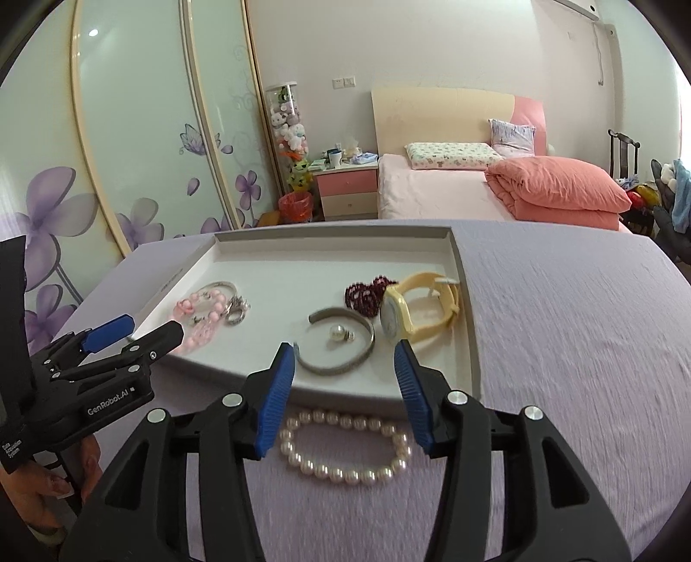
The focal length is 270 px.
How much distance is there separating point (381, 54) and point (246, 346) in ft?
7.263

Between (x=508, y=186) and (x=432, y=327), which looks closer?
(x=432, y=327)

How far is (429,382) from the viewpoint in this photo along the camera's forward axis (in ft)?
0.281

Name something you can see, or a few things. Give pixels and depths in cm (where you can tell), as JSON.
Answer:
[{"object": "white tray", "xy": [468, 346], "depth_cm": 17.1}, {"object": "pearl bracelet", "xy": [345, 450]}]

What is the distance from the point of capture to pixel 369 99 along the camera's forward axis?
172.2 cm

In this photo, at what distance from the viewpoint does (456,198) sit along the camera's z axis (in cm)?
116.8

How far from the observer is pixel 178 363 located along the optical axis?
187mm

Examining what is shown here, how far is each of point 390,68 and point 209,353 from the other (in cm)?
219.9

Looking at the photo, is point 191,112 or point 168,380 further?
point 191,112

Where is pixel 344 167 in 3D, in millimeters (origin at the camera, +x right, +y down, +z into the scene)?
(-1, -809, 1792)

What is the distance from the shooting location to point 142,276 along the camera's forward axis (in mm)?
375

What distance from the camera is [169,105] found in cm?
88.5

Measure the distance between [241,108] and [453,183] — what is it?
1.516 m

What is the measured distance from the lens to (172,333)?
6.09 inches

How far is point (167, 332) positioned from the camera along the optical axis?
149 mm

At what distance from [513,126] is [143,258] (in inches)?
91.79

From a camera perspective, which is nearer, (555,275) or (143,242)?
(555,275)

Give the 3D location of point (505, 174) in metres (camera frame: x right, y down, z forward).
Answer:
(0.778, -0.515, 1.050)
